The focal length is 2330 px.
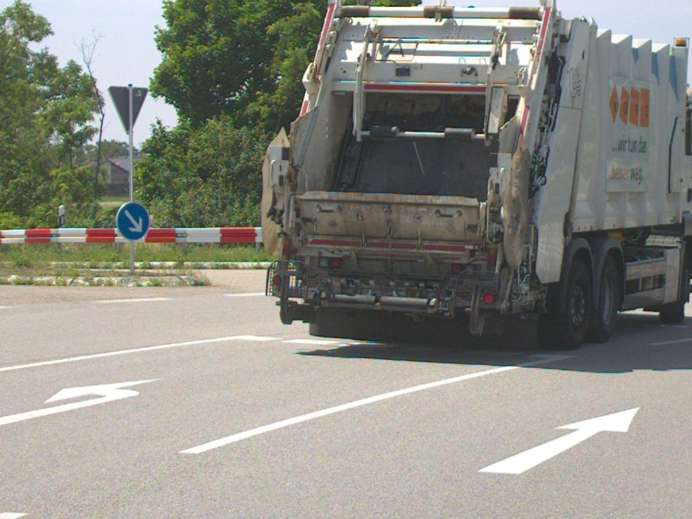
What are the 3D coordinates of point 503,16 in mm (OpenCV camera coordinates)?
(1580, -2411, 23263)

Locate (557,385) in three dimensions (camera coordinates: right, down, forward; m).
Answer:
(1.81, 1.07, 19.91)

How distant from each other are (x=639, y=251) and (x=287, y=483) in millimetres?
13736

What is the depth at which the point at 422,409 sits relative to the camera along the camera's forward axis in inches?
682

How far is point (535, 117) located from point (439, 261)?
165 cm

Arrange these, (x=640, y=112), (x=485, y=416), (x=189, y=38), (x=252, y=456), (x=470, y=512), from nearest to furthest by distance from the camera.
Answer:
(x=470, y=512) → (x=252, y=456) → (x=485, y=416) → (x=640, y=112) → (x=189, y=38)

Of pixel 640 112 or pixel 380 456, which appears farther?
pixel 640 112

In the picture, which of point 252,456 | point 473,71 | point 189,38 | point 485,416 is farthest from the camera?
point 189,38

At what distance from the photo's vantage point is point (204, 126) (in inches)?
2669

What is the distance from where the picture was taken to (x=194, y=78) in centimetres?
6585

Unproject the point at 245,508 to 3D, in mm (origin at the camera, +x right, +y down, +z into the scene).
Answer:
(-507, 1248, 11784)

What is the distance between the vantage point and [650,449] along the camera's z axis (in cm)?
1493

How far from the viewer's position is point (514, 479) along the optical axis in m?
13.2

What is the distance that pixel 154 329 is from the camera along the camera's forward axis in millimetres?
25251

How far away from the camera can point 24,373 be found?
1943 cm

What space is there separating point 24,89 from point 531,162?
55.0 meters

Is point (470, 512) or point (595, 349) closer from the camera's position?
point (470, 512)

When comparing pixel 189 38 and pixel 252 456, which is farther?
pixel 189 38

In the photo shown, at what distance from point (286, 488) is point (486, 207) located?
31.9ft

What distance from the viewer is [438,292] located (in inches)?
873

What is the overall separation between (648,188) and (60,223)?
42808 mm

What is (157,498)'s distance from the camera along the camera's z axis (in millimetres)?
12020

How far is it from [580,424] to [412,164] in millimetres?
7605
